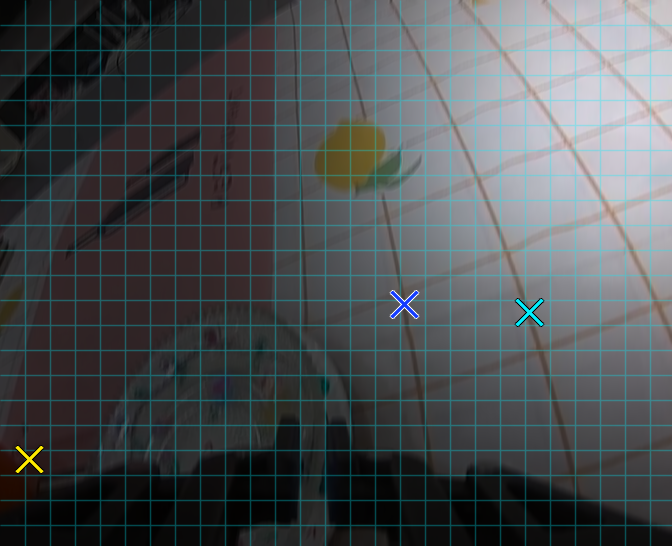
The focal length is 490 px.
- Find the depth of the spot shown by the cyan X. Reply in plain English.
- The spot shown by the cyan X sits 7.2 inches from the camera.
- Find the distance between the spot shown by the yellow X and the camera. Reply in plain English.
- The estimated depth of the spot shown by the yellow X from the camera is 11.9 inches.
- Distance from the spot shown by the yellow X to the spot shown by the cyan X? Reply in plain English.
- In the real scene, the spot shown by the cyan X and the spot shown by the yellow X are separated by 13.7 inches, point to point.
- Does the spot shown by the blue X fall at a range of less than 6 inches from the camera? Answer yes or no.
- No.
